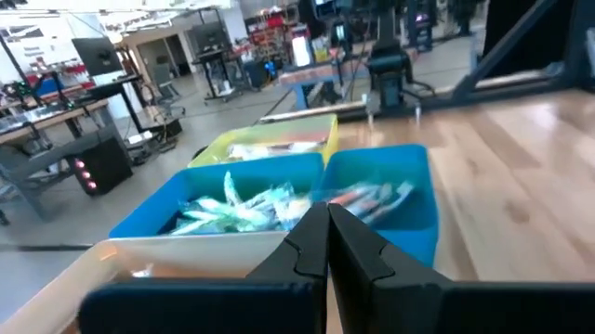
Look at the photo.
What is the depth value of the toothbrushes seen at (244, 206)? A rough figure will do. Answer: Depth: 17 in.
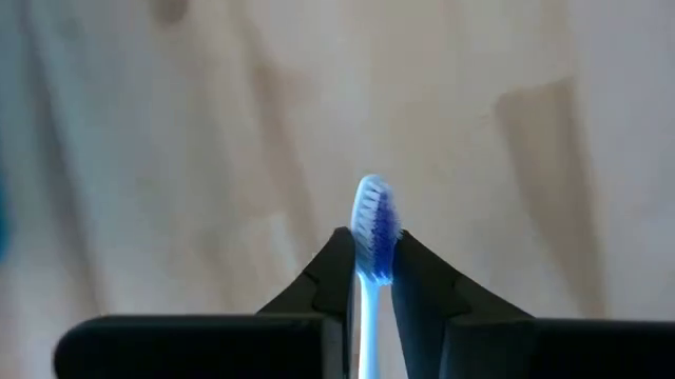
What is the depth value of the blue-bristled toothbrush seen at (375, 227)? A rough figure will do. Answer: Depth: 4 in.
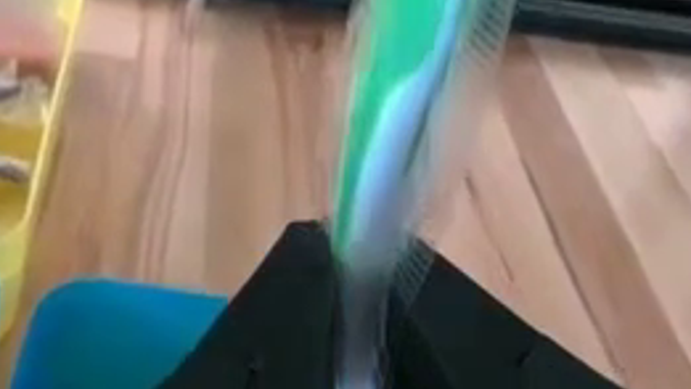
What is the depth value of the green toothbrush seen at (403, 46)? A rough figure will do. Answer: Depth: 3 in.
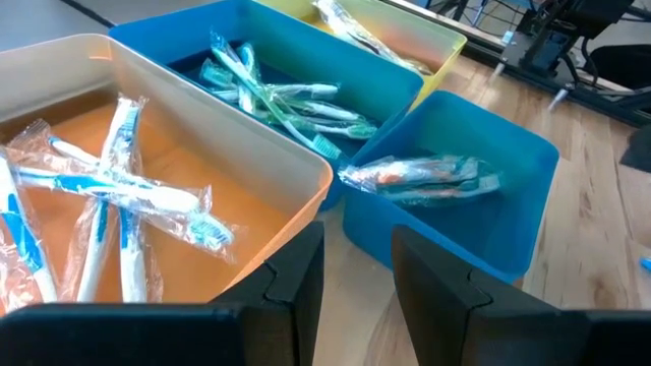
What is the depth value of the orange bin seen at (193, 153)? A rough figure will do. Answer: Depth: 11 in.
